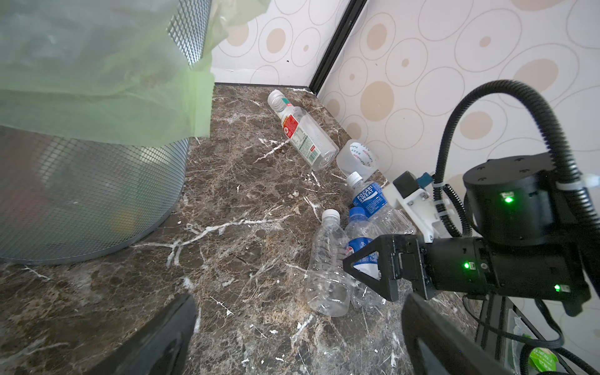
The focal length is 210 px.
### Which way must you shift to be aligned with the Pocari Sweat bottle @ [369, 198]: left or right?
Right

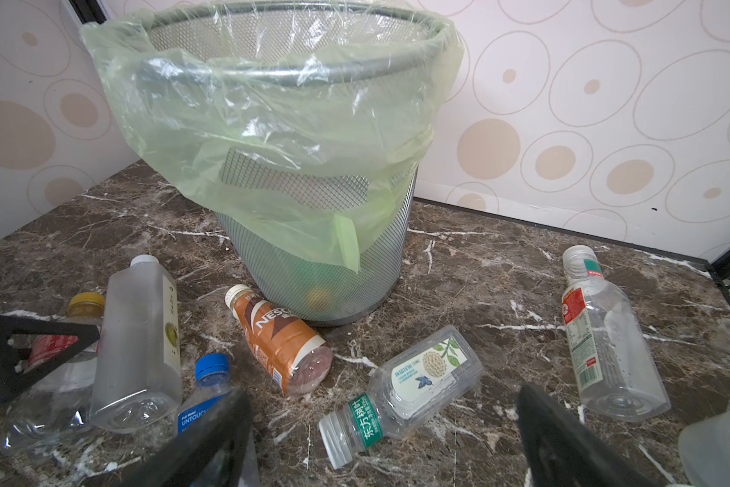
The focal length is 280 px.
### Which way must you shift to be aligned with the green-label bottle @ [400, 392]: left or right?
Right

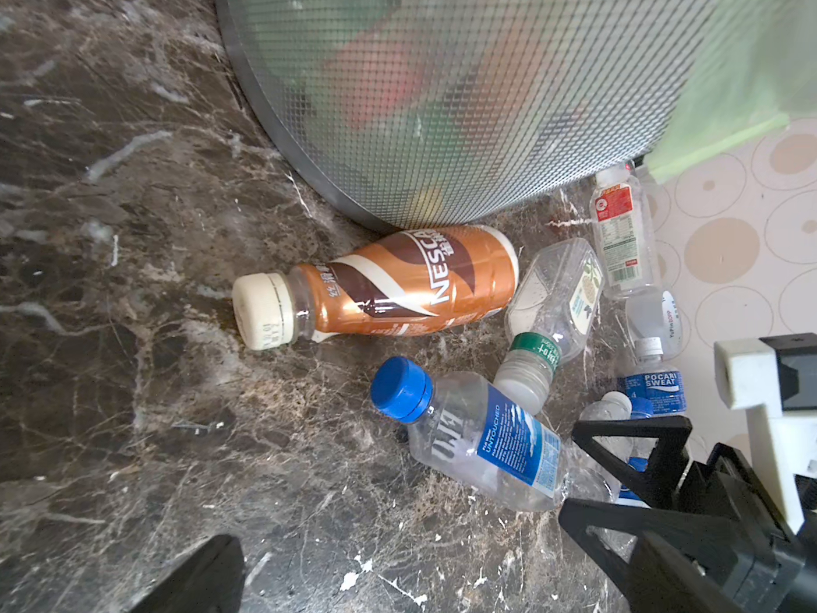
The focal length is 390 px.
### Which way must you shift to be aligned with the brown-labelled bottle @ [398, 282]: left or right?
Left

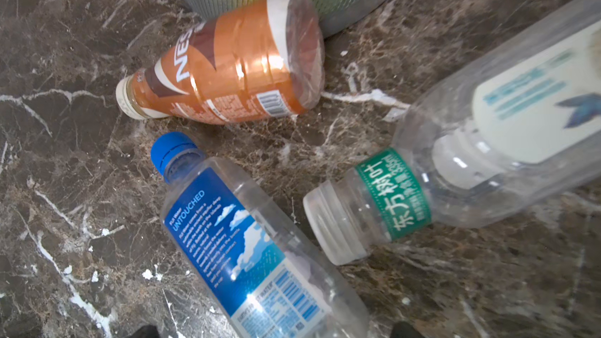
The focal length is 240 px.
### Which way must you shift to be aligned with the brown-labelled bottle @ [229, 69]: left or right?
Left

